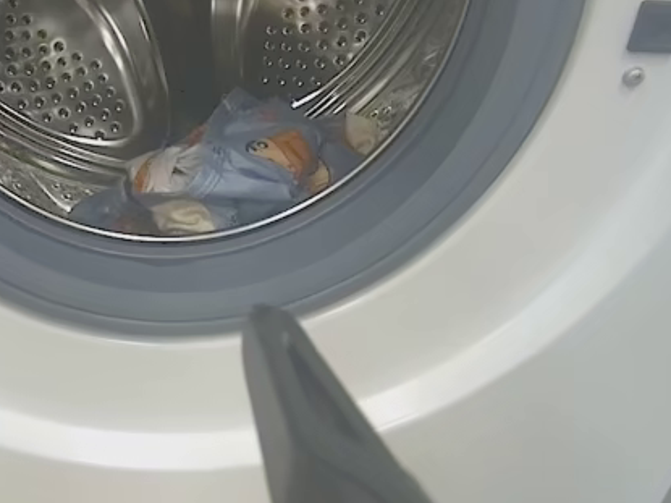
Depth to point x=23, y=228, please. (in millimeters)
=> 383mm
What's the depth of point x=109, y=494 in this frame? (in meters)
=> 0.431m
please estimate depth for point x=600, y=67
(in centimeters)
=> 37.4cm
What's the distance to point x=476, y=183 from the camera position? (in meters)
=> 0.392m
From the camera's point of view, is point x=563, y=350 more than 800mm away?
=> no
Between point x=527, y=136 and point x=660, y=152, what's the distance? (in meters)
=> 0.058m
